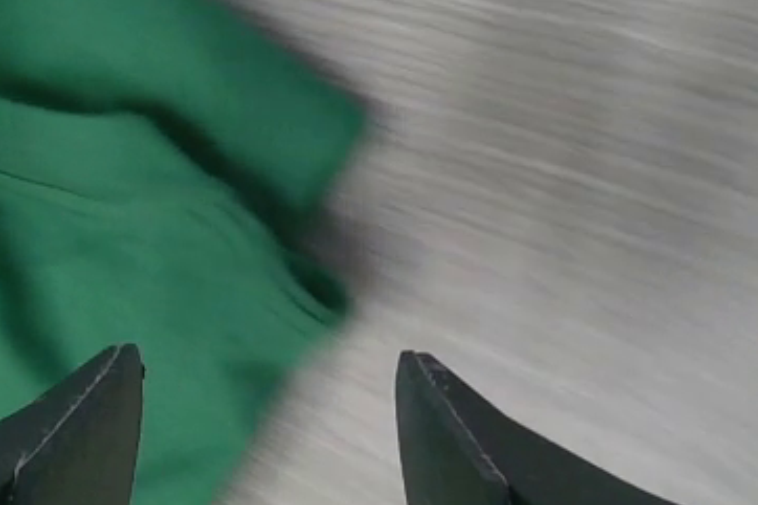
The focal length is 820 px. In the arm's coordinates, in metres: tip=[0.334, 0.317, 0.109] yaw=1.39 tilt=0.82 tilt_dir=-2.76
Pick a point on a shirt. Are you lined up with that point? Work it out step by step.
Shirt: pixel (164, 424)
Spot straight below the gripper: (434, 272)
Offset right in the image ≈ -0.068 m
Offset up in the image ≈ -0.048 m
Image right, in the arm's axes = (cos(yaw), sin(yaw)) = (cos(1.39), sin(1.39)) = (0.180, 0.984)
Image up, in the arm's axes = (-sin(yaw), cos(yaw)) = (-0.984, 0.180)
Move = offset right × image right + offset up × image up = -0.068 × (0.180, 0.984) + (-0.048) × (-0.984, 0.180) = (0.035, -0.076) m
Goal = tip + move = (0.334, 0.317) + (0.035, -0.076) = (0.369, 0.241) m
Distance to move = √(0.035² + (-0.076)²) = 0.084 m
Lined up (within 0.02 m)? 0.084 ≥ 0.02, so no
